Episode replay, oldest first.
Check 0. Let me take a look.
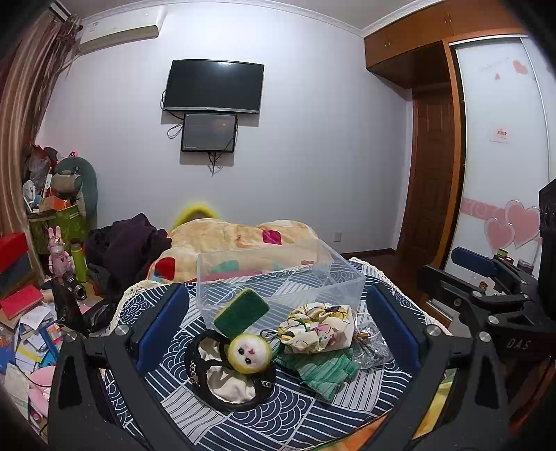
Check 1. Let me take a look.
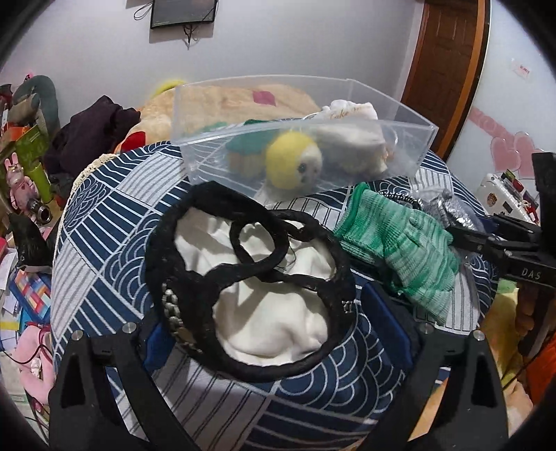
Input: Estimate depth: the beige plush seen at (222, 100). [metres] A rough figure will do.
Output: 0.2 metres
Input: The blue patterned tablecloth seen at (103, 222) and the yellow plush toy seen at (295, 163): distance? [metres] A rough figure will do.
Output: 0.2 metres
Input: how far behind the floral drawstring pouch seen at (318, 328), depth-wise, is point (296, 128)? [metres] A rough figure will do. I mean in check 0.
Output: 1.4 metres
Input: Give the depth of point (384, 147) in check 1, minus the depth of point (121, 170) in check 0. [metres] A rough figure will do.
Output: -1.1 metres
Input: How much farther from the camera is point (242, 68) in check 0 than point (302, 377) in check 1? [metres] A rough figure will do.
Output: 1.2 metres
